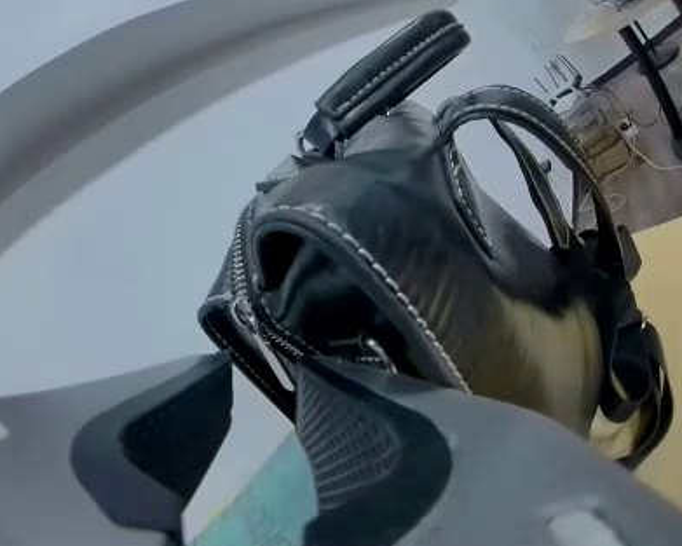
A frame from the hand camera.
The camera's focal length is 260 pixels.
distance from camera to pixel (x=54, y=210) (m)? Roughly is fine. 0.27 meters
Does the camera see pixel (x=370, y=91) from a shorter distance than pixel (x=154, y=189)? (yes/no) yes
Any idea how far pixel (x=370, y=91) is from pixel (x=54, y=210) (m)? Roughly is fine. 0.52 meters
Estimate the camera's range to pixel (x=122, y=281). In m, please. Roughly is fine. 0.33 meters
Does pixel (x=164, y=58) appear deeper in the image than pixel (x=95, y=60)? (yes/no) yes
